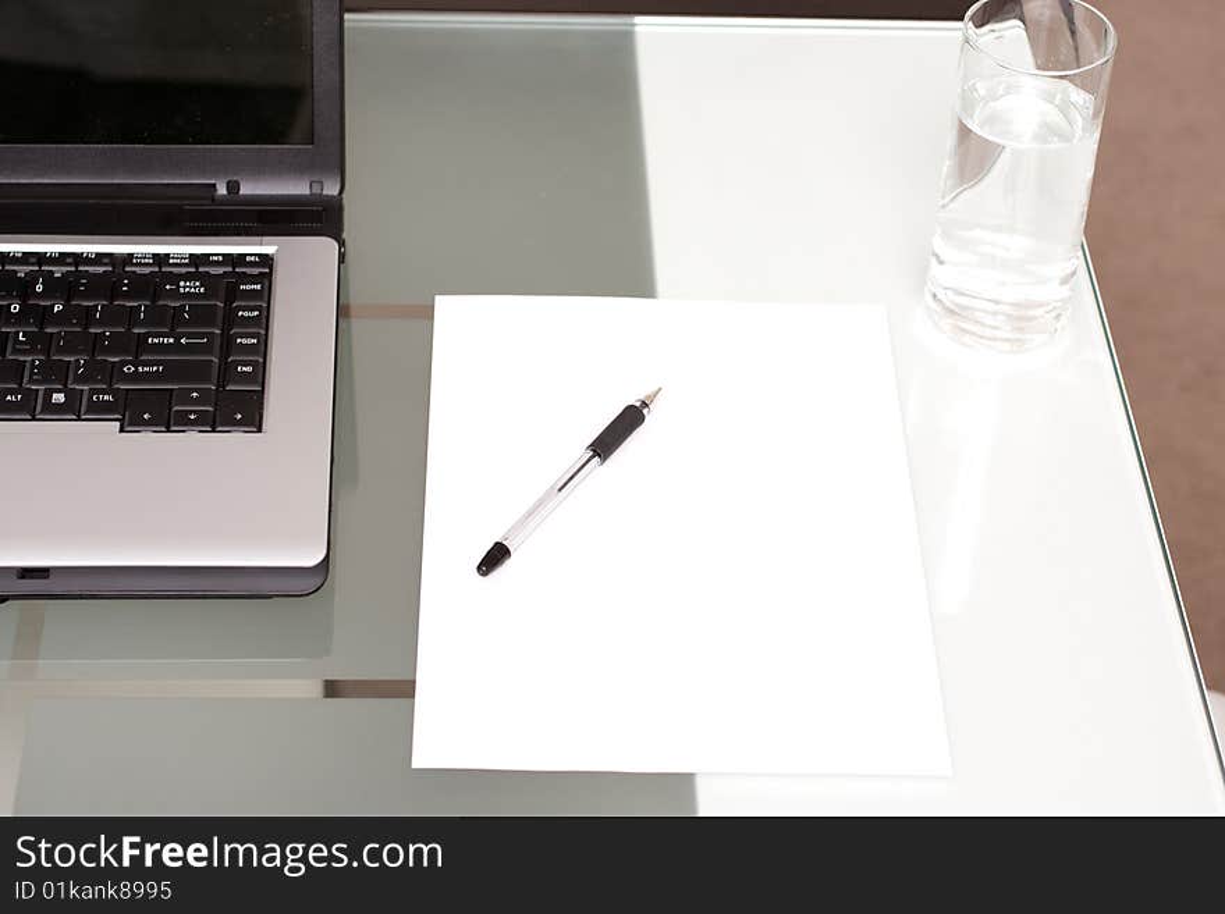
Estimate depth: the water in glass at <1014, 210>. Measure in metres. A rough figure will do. 1.08 metres
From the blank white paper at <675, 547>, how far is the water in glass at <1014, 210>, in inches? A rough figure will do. 9 inches
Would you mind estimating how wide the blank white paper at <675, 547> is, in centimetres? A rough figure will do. 21 centimetres
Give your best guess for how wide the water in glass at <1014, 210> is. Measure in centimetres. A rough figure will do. 7 centimetres
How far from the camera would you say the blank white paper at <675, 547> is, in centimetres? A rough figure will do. 101 centimetres
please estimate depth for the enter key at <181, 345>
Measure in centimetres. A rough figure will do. 102 centimetres
